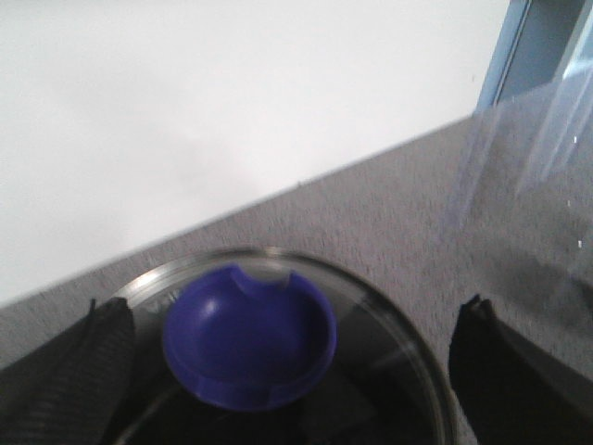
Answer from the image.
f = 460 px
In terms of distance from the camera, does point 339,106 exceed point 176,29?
yes
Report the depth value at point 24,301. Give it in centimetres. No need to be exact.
40 cm
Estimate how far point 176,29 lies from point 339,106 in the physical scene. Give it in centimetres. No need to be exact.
22 cm
